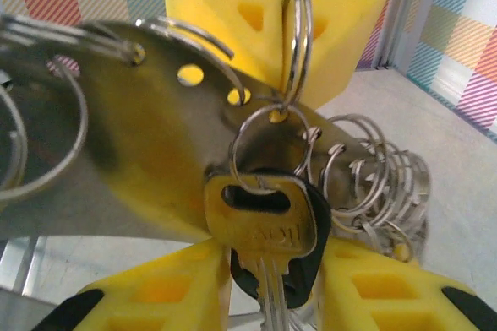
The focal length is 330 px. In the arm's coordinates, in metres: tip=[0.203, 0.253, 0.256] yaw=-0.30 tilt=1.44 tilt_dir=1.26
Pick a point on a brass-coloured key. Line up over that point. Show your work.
Brass-coloured key: at (269, 234)
Spot straight below the gripper: (271, 254)
Gap right in the image ≈ -0.003 m
Gap up in the image ≈ -0.010 m (as if seen from straight overhead; perspective puts the point's pixel above the landing spot)
Image right, in the arm's axes = (cos(yaw), sin(yaw)) = (cos(-0.30), sin(-0.30)) = (0.955, -0.296)
Image up, in the arm's axes = (-sin(yaw), cos(yaw)) = (0.296, 0.955)
Move = gap right × image right + gap up × image up = -0.003 × (0.955, -0.296) + (-0.010) × (0.296, 0.955) = (-0.006, -0.009) m
Goal = tip + move = (0.203, 0.253) + (-0.006, -0.009) = (0.197, 0.244) m
Length of the move = √((-0.006)² + (-0.009)²) = 0.011 m
Lined up already (within 0.02 m)? 0.011 < 0.02, so yes
